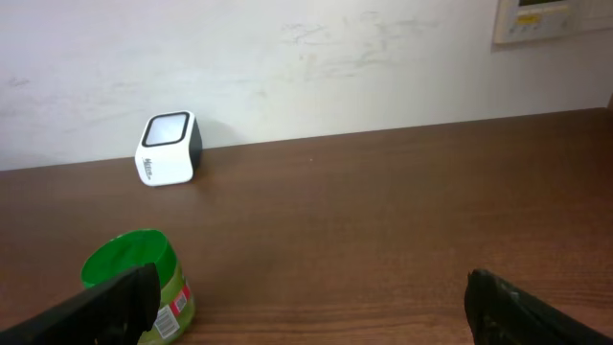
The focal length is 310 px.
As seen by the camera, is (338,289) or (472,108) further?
(472,108)

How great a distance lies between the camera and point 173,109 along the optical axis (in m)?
0.61

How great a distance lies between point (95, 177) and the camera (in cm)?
58.9

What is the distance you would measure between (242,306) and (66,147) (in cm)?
59.4

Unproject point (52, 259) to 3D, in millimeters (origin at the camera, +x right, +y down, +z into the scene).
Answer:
(-320, 112, 391)

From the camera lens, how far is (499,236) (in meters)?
0.34

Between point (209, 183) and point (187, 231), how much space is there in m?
0.12

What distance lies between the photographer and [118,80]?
0.58 m

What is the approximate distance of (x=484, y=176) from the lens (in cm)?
44.2

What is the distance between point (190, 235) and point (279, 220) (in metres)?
0.12

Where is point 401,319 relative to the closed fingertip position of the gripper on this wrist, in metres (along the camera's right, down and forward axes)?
(0.084, 0.092, 0.170)

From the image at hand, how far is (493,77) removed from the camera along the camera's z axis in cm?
57.3

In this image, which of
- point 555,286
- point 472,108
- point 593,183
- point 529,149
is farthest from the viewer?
point 472,108

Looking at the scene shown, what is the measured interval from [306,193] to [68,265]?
0.32 m

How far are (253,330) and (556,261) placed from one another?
298mm

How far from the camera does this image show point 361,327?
0.866ft

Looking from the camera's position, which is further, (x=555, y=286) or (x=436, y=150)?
(x=436, y=150)

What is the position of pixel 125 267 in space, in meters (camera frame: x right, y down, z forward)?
(-0.138, 0.075, 0.239)

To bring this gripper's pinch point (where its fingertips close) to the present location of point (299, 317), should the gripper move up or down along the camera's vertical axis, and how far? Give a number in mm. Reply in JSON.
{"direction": "down", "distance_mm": 97}

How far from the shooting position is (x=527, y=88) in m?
0.58

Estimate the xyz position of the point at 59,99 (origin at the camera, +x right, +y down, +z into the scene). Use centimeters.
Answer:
(-47.3, -14.0, 59.7)

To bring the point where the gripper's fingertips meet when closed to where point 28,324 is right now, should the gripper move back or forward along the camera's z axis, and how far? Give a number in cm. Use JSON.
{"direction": "back", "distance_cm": 3.6}

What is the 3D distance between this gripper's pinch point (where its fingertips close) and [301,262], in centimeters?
25.1

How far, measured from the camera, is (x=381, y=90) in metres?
0.59

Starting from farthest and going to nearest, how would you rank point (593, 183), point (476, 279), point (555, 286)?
point (593, 183) > point (555, 286) > point (476, 279)

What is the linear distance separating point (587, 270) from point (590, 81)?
47.7 centimetres

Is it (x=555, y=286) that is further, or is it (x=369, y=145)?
(x=369, y=145)
